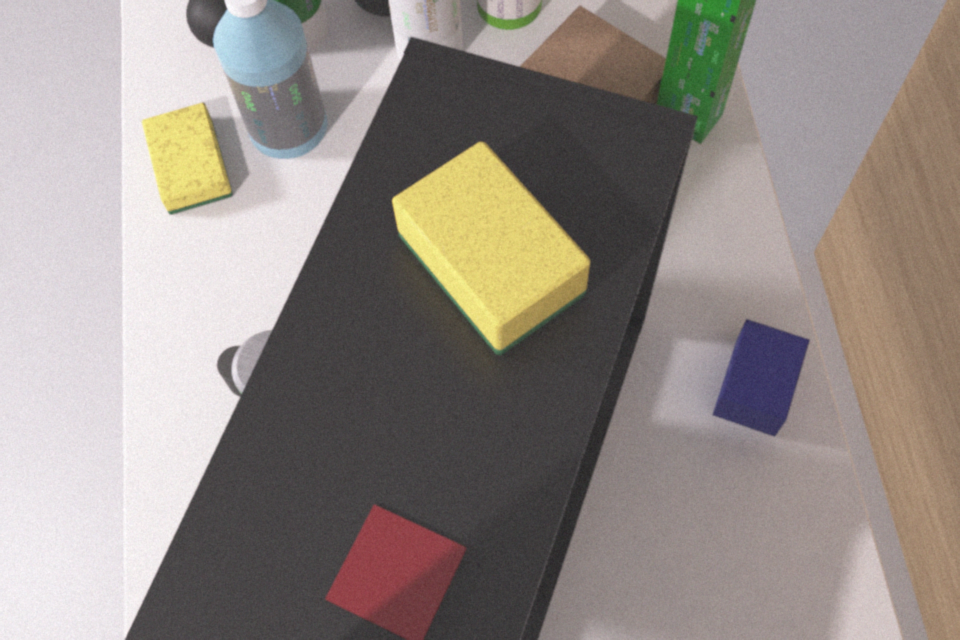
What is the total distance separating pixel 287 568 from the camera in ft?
1.73

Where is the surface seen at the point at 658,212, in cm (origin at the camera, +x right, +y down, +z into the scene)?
(9.7, -5.8, 60.0)

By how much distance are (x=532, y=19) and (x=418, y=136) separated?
0.42m

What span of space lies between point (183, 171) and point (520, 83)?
1.297ft

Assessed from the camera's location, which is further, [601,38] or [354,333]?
[601,38]

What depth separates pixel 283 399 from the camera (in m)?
0.56

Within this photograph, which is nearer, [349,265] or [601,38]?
[349,265]

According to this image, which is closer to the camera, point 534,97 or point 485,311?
point 485,311

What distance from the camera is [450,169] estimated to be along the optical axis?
570mm

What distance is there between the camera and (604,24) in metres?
0.95

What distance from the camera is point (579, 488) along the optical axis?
816 millimetres

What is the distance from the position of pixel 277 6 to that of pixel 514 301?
419 millimetres

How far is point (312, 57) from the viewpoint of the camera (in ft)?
3.28

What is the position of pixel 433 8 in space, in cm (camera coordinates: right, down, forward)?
(-3.8, -25.6, 91.0)

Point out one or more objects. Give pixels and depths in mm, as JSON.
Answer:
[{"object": "block", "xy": [761, 378], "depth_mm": 815}]

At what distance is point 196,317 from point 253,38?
0.23 metres

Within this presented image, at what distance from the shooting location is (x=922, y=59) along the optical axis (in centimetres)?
132.0

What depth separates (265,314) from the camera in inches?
35.27
